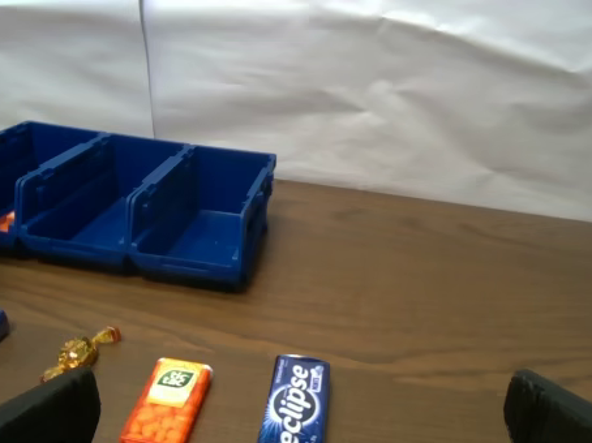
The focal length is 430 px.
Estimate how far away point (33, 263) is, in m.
0.398
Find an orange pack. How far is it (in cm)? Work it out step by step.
Pixel: (162, 417)
Opposite edges: (140, 398), (194, 420)
Size in pixels = √((194 - 140)² + (420 - 398)²) = 58 px
Real size ≈ 3.8 cm
Depth = focal length × real size / size in pixels = 430 × 3.8 / 58 = 28.2 cm
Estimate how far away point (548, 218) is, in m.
0.605
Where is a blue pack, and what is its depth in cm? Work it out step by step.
Pixel: (290, 442)
Opposite edges: (267, 411), (326, 417)
Size in pixels = √((326 - 267)² + (417 - 411)²) = 59 px
Real size ≈ 3.6 cm
Depth = focal length × real size / size in pixels = 430 × 3.6 / 59 = 26.2 cm
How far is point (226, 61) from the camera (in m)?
0.548
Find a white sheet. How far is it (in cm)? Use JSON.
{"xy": [536, 106], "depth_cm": 53.4}
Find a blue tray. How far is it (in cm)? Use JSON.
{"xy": [102, 202], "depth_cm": 47.8}
